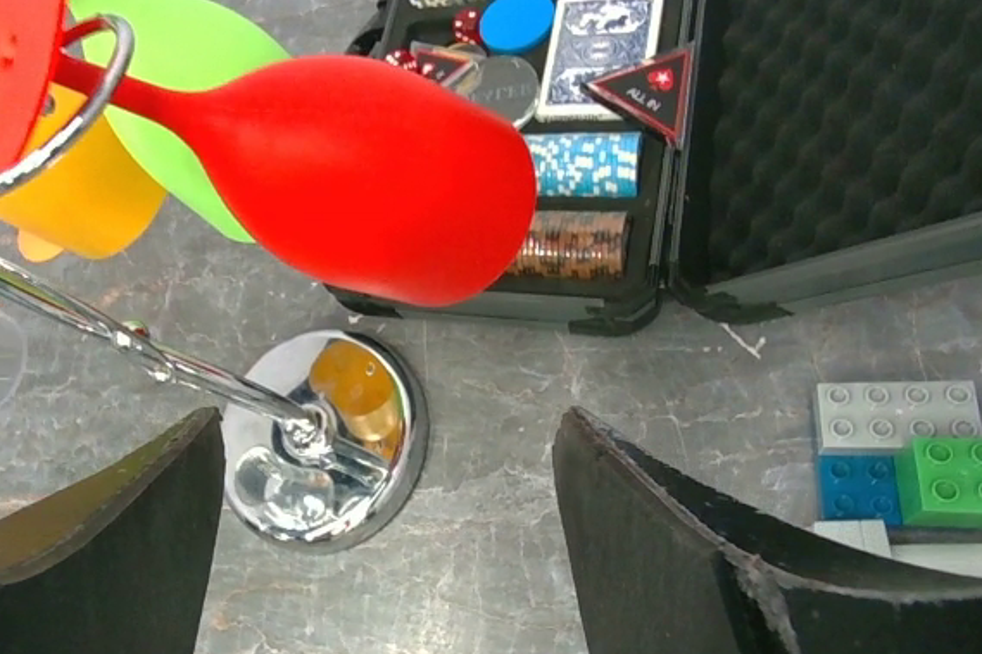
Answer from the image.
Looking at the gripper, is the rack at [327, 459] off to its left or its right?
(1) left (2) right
1
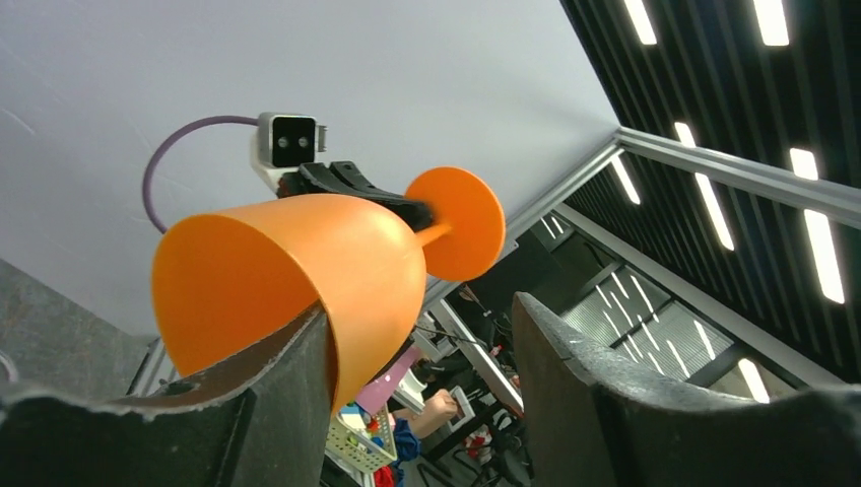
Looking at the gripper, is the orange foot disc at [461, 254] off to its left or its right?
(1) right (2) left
1
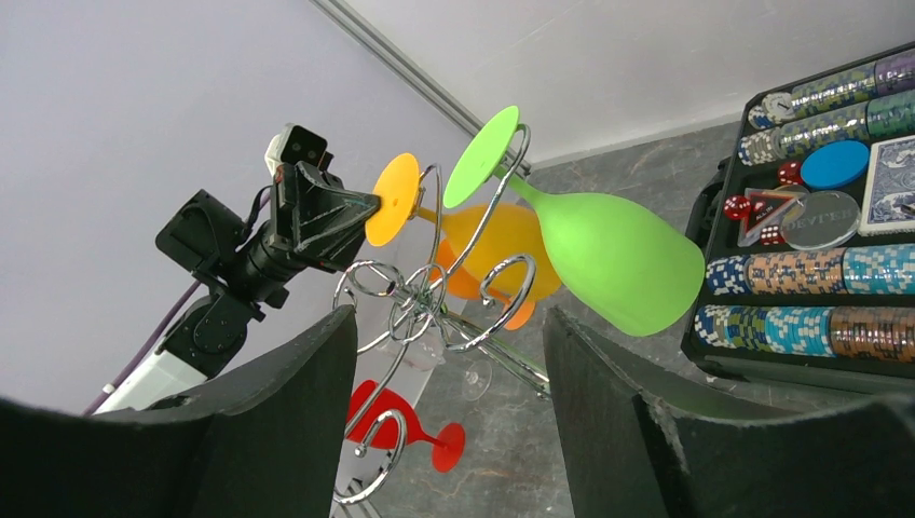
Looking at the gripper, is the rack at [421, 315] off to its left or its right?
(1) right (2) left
2
